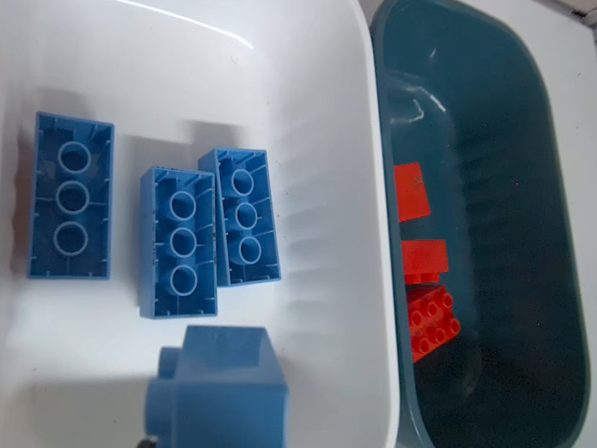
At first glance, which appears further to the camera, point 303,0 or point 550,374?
point 550,374

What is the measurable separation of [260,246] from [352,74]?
0.092m

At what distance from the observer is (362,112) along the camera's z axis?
0.206 meters

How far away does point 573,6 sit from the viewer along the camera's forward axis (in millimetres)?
595

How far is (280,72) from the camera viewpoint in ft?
0.782

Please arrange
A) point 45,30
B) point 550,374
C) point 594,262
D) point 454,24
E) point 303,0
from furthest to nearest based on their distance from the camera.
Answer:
1. point 594,262
2. point 550,374
3. point 454,24
4. point 303,0
5. point 45,30

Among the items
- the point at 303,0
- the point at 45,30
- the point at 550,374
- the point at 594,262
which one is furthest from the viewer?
the point at 594,262

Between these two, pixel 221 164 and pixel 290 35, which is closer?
pixel 221 164

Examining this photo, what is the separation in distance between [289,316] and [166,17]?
16.7cm

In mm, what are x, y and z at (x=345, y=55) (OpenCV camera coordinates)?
(21, -80, 213)

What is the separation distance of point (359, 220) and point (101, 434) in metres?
0.150

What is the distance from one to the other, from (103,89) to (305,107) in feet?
0.361

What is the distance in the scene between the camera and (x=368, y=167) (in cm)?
20.0

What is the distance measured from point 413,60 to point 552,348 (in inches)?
7.81

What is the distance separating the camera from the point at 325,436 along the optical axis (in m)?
0.192

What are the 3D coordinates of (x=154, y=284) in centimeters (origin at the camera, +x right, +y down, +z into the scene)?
(-6.2, 2.4, 16.1)

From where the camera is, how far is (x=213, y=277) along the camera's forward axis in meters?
0.178

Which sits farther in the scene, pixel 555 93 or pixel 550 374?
pixel 555 93

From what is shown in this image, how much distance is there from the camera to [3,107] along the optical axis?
0.334 ft

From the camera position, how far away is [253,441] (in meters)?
0.065

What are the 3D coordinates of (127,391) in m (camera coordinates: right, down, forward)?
(-0.079, 0.072, 0.169)

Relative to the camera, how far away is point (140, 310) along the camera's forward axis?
0.173m
